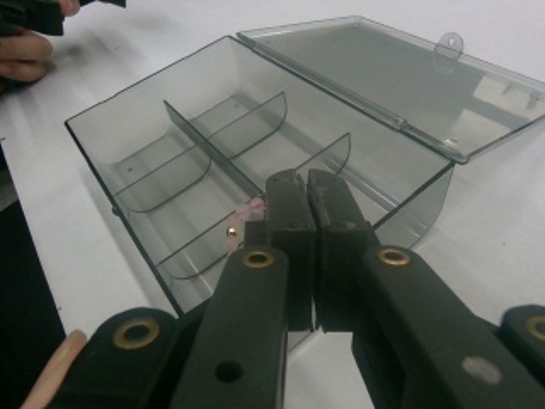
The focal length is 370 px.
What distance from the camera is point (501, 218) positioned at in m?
0.18

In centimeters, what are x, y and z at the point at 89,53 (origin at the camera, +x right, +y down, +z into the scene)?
(-18.3, -15.1, 36.9)

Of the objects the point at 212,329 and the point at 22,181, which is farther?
the point at 22,181

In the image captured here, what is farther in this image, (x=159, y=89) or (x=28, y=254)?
(x=28, y=254)

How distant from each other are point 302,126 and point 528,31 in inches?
7.31

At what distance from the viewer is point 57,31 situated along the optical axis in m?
0.26

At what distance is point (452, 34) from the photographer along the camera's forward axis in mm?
279

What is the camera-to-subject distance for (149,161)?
24.9 centimetres

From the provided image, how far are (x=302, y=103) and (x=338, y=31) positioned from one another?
131 millimetres

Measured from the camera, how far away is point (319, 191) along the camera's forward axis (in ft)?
0.32

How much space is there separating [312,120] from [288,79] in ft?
0.09

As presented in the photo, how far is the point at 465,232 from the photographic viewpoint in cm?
17.6

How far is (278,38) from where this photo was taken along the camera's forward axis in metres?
0.33

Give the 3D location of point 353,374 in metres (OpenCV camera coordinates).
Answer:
(0.032, 0.068, 0.147)

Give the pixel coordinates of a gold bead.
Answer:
(232,232)

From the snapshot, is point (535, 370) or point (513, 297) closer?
point (535, 370)

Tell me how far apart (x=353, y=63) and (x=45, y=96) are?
0.888 ft

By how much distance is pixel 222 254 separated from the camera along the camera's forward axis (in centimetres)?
19.2
